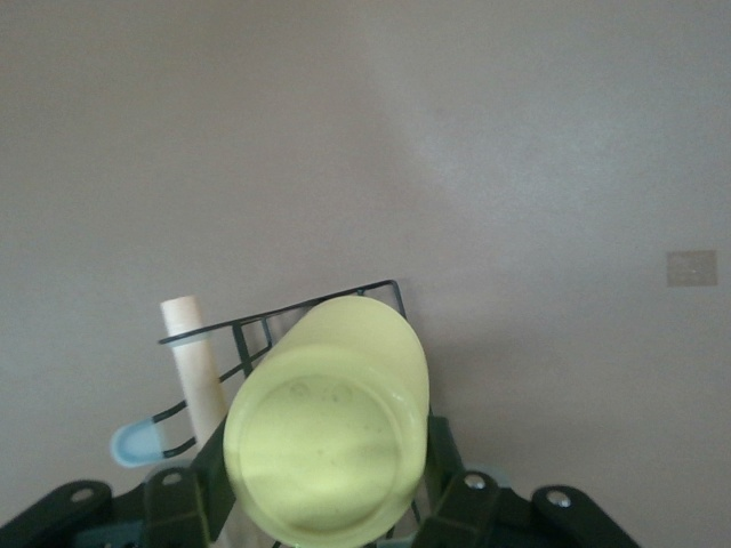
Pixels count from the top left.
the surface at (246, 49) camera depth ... 350 mm
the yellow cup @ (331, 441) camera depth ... 120 mm
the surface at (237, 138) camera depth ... 353 mm
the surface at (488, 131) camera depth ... 316 mm
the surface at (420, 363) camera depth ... 166 mm
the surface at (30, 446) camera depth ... 395 mm
